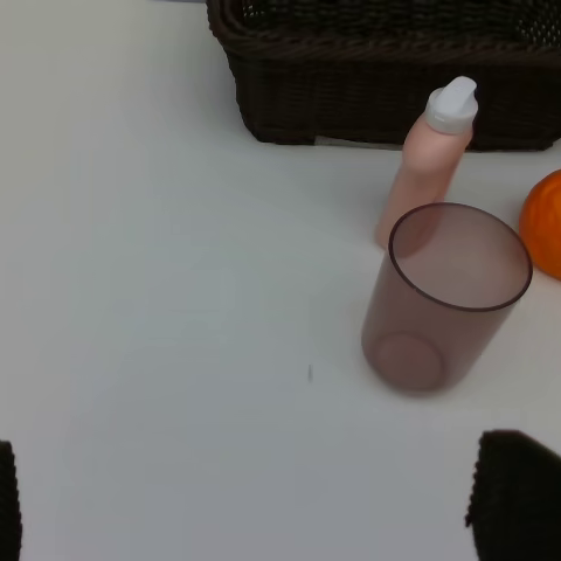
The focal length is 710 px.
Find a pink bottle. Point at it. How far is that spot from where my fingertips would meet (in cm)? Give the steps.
Where the fingertips would meet: pixel (245, 458), depth ≈ 12.4 cm
Pink bottle: pixel (427, 164), depth ≈ 41.1 cm
Ahead = object depth - fingertip depth = 41.1 - 12.4 = 28.7 cm
Right of the fingertips ≈ 11.3 cm
Down from the fingertips ≈ -10.0 cm
Total distance = sqrt(ahead^2 + right^2 + down^2) = sqrt(28.7^2 + 11.3^2 + (-10.0)^2) = 32.4 cm
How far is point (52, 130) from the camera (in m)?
0.523
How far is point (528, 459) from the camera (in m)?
0.105
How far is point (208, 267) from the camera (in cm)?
45.8
